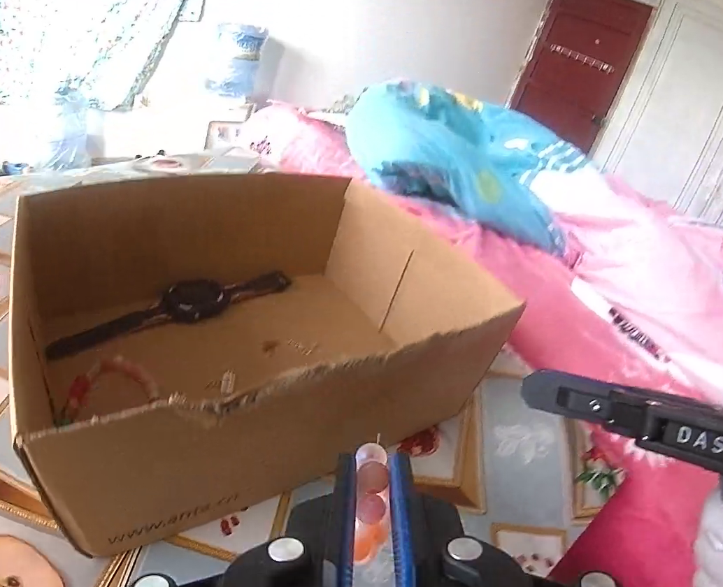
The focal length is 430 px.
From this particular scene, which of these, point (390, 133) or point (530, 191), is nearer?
point (390, 133)

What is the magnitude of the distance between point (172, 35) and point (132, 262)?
76.76 inches

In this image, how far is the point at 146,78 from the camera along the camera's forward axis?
1702 millimetres

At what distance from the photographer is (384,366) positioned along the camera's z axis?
8.18 inches

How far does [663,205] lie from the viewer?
4.140 feet

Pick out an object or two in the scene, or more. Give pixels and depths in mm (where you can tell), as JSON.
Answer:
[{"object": "dark watch", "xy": [191, 303], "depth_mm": 335}, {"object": "pink bead bracelet", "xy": [371, 490]}, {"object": "open cardboard box", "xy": [198, 481], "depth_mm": 174}, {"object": "bed", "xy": [652, 243], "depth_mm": 538}]

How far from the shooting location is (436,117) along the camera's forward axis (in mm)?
739

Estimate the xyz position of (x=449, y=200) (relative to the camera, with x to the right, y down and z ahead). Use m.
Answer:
(0.146, -0.158, 0.701)

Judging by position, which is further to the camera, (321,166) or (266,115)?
(266,115)

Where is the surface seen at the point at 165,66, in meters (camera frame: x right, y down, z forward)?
(-0.931, -1.144, 1.728)

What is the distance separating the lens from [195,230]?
342mm

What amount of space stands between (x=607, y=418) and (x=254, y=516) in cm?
21.0

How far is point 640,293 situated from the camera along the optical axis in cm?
53.7

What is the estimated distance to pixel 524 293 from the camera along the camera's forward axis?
0.502 m

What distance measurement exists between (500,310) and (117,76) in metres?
2.093

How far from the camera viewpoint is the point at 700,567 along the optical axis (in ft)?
0.408

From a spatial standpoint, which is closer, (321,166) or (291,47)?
(321,166)

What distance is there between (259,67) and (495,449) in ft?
7.299
